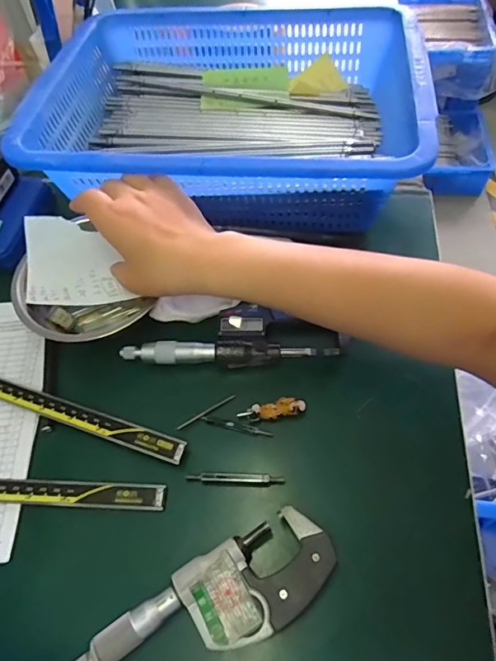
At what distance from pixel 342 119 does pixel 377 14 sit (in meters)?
0.113

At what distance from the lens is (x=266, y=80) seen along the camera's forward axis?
1.614 feet

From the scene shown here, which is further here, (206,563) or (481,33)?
(481,33)

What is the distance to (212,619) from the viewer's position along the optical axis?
281 mm

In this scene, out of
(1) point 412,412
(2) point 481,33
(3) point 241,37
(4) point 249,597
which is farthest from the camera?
(2) point 481,33

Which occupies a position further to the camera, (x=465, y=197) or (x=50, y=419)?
(x=465, y=197)

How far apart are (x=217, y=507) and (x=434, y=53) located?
1423mm

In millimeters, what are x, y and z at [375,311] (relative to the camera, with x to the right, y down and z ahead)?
(81, -13, 300)

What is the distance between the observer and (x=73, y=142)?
0.454m

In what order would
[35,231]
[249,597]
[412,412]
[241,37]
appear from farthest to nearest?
[241,37] > [35,231] > [412,412] > [249,597]

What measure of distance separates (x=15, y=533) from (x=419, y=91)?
1.490 ft

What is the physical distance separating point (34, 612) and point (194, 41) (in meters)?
0.542

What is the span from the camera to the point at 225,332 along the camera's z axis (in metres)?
0.376

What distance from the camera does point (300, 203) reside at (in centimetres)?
40.2

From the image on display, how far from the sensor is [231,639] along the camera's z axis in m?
0.275

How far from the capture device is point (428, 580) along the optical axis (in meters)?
0.305

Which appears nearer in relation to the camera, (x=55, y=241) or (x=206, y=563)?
(x=206, y=563)

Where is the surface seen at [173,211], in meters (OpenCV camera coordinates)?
(-0.054, -0.086, 0.336)

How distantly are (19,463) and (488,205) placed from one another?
143.1 centimetres

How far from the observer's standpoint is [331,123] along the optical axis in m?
0.453

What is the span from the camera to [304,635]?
1.000 feet

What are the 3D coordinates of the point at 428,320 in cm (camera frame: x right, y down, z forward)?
(11.2, -0.7, 29.0)

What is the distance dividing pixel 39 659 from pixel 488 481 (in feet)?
1.688
